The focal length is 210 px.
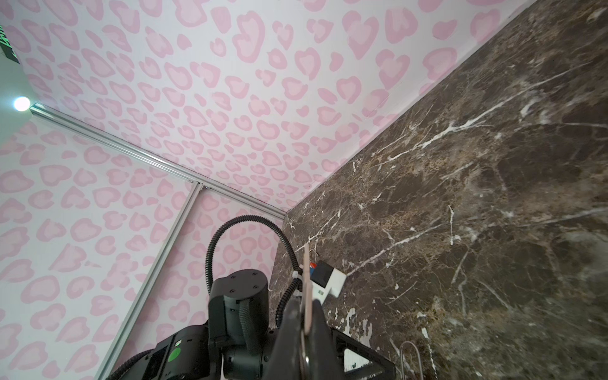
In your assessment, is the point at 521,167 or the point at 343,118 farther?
the point at 343,118

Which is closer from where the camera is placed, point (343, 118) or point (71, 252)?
point (343, 118)

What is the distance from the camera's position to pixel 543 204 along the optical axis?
22.2 centimetres

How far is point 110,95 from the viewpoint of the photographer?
0.661m

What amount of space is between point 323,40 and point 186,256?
0.786m

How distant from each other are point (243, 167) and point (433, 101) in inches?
24.79

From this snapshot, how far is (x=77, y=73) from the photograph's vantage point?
62.1 centimetres

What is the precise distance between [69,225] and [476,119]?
3.524 feet

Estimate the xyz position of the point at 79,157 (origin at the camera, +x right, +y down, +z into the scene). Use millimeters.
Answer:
(-783, -111, 746)

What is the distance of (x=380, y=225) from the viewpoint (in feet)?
1.368

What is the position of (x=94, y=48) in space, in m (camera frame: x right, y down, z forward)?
(-0.540, -0.348, 0.554)

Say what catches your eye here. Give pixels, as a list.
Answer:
- key (306,273)

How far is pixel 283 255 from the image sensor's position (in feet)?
2.639

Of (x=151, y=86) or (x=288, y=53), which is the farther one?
(x=151, y=86)

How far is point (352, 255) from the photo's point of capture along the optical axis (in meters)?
0.459

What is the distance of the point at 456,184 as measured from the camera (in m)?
0.312

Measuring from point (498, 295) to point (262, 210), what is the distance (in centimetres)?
85.8

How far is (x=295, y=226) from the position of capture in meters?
0.810
